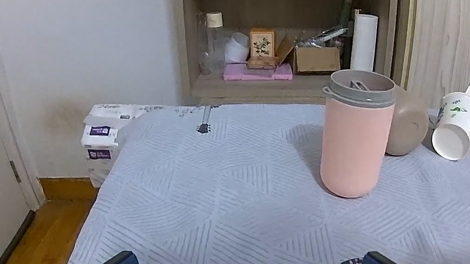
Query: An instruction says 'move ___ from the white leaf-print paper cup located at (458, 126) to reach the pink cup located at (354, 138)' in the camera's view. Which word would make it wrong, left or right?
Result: Right
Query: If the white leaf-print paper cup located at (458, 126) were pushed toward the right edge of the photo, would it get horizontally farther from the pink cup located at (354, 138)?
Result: Yes
